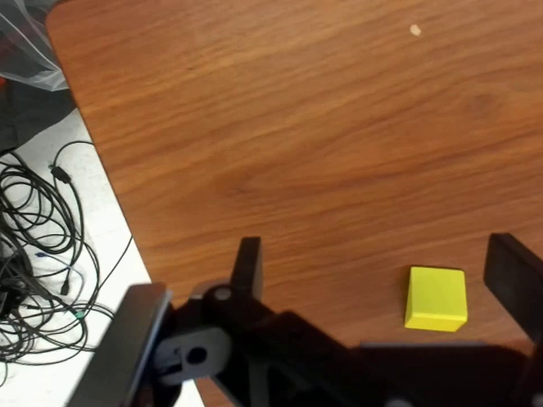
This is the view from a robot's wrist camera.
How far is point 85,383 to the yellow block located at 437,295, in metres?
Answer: about 0.203 m
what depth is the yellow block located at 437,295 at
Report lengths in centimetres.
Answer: about 23.5 cm
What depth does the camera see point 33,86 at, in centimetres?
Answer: about 89.1 cm
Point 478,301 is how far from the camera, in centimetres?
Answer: about 24.2 cm
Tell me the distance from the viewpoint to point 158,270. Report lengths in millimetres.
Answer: about 278 mm
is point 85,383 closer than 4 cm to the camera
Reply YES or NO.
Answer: NO
